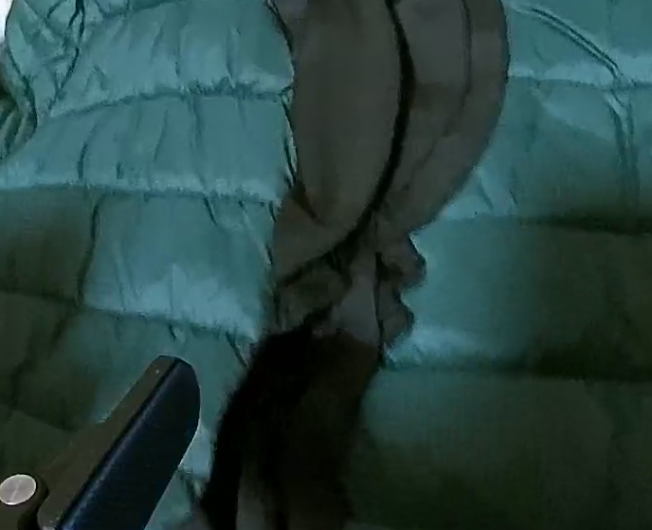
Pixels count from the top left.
What's the z-distance of point (470, 150) from the camera in inches?
7.3 inches
Quick one: depth of point (118, 59) in inches?
10.4 inches
Along the viewing direction, how far away is point (556, 63) in inches?
7.4 inches
Please verify whether the lens is less than 4 inches from point (199, 200).
no
Tell me how far into the scene point (102, 498) sits, measured from the camera. I need it in inches.
3.1 inches
Camera distance of point (342, 425) in inches?
6.2 inches
camera to point (76, 357) distance pls
I need it in inches.
7.8 inches
